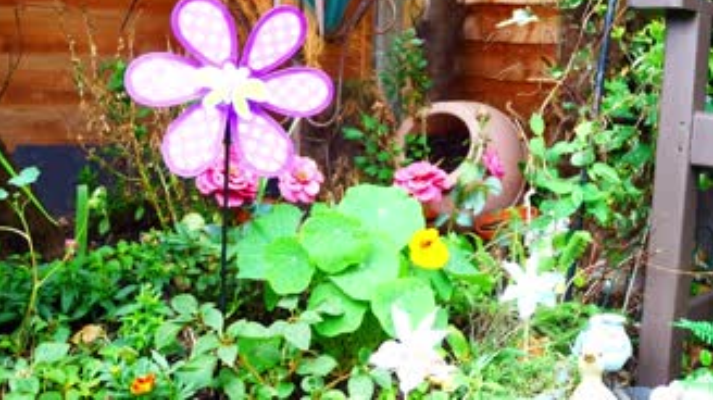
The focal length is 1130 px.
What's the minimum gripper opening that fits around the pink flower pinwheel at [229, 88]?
I'd put it at 0.26 m.

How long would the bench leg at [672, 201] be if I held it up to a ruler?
I make the bench leg at [672, 201] about 0.54 m.

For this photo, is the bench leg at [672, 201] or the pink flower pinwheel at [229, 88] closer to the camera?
Should be the pink flower pinwheel.

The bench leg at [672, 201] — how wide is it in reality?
Looks like 0.06 m.

